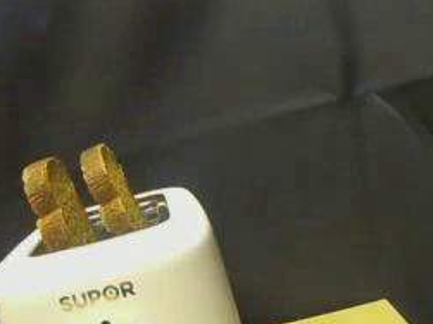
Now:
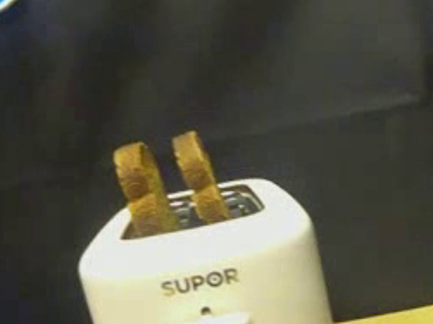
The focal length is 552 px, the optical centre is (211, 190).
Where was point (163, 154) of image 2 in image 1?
[73, 168]
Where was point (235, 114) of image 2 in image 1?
[153, 122]
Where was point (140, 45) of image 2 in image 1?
[53, 58]
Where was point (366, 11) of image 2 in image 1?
[279, 12]
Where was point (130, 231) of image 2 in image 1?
[40, 248]
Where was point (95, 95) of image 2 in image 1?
[13, 111]
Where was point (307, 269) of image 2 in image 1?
[213, 277]
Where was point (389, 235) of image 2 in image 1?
[311, 236]
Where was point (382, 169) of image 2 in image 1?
[302, 171]
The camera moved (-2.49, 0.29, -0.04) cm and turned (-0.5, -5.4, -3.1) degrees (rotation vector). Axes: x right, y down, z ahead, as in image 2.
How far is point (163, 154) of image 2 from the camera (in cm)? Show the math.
Same point in image 1: (73, 168)
Lens distortion: too large to triangulate
Estimated depth ≈ 47.4 cm
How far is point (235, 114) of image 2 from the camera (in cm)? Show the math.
Same point in image 1: (153, 122)
Lens distortion: too large to triangulate
Estimated depth ≈ 47.1 cm
